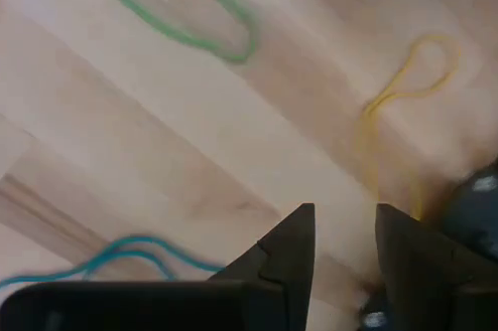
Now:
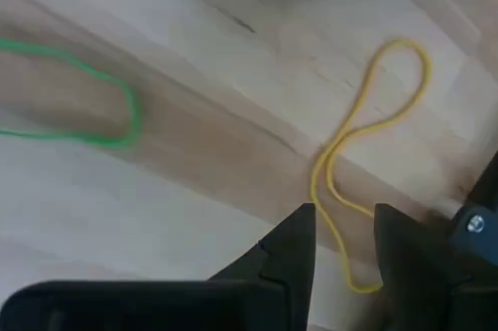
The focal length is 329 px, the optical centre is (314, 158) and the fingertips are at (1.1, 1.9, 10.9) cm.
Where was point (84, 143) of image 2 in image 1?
[215, 58]
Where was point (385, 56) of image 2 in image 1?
[422, 45]
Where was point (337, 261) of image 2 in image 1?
[367, 199]
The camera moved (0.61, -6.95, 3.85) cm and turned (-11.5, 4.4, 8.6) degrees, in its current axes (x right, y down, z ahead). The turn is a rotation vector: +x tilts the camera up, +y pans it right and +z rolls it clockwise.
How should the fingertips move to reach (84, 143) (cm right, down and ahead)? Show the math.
In image 1: (215, 58)
Lens distortion: small
Corrected for the turn = (215, 58) rotated by (11.5, -4.4, -8.6) degrees = (156, -4)
Parallax in y = -4 − 143 = -147 px
Pixels from centre = -4 − 158 = -162 px
Depth = (focal length × move down − pixels from centre × move ahead) ÷ parallax = (329 × (-6.95) − (-162) × 3.85) ÷ (-147) = (-2286.55 − (-623.7)) ÷ (-147) = -1662.85 ÷ (-147) = 11.3 cm
Right of the camera = (x − centre x) × depth ÷ focal length = (84 − 314) × 11.3 ÷ 329 = -7.9 cm
Down from the camera = (y − centre y) × depth ÷ focal length = (143 − 158) × 11.3 ÷ 329 = -0.5 cm
From the fingertips = (right, down, depth) − fingertips = (-7.9, -0.5, 11.3) − (1.1, 1.9, 10.9) = (-9.0, -2.4, 0.4) cm
Would the fingertips close on that exact spot? no
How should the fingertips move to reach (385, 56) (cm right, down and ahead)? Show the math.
In image 1: (422, 45)
Lens distortion: small
Corrected for the turn = (422, 45) rotated by (11.5, -4.4, -8.6) degrees = (379, -47)
Parallax in y = -47 − 56 = -103 px
Pixels from centre = -47 − 158 = -205 px
Depth = (focal length × move down − pixels from centre × move ahead) ÷ parallax = (329 × (-6.95) − (-205) × 3.85) ÷ (-103) = (-2286.55 − (-789.25)) ÷ (-103) = -1497.3 ÷ (-103) = 14.5 cm
Right of the camera = (x − centre x) × depth ÷ focal length = (385 − 314) × 14.5 ÷ 329 = 3.1 cm
Down from the camera = (y − centre y) × depth ÷ focal length = (56 − 158) × 14.5 ÷ 329 = -4.5 cm
From the fingertips = (right, down, depth) − fingertips = (3.1, -4.5, 14.5) − (1.1, 1.9, 10.9) = (2.0, -6.4, 3.6) cm
Would the fingertips close on that exact spot? no
